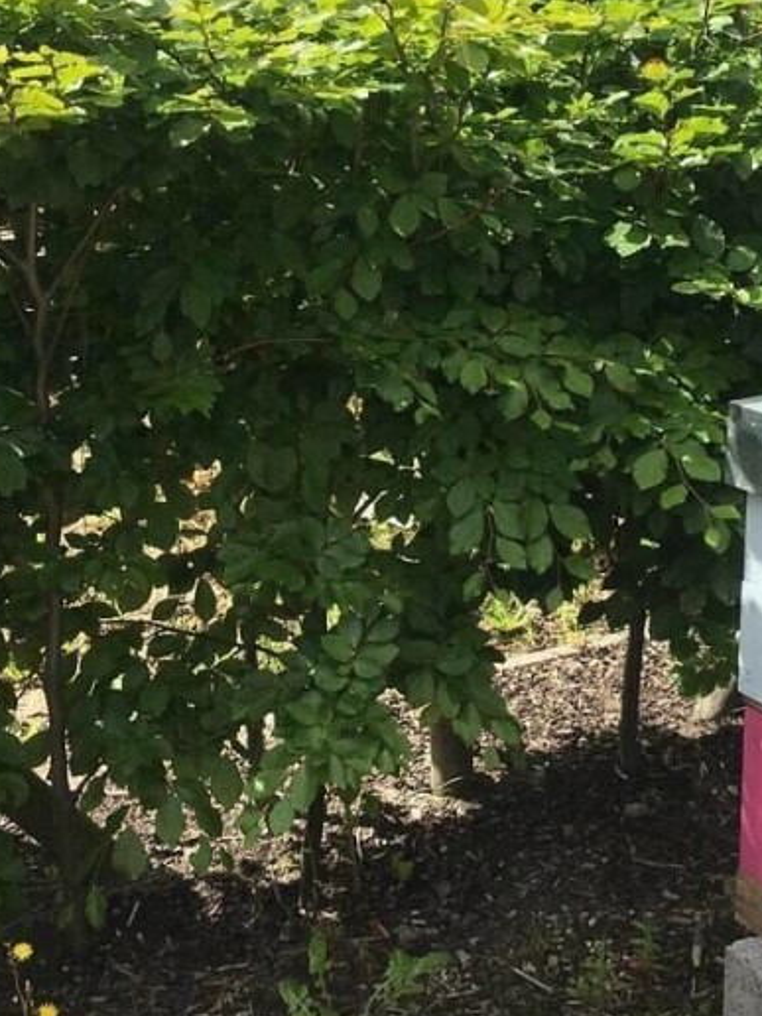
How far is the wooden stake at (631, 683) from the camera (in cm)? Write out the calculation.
Opposite edges: (638, 614), (624, 773)
True size ≈ 35.4 cm
Size in the image = √((638 - 624)² + (773 - 614)²) = 160 px
Focal length ≈ 1580 px
Depth = focal length · true size / size in the image = 1580 · 35.4 / 160 = 349.6 cm
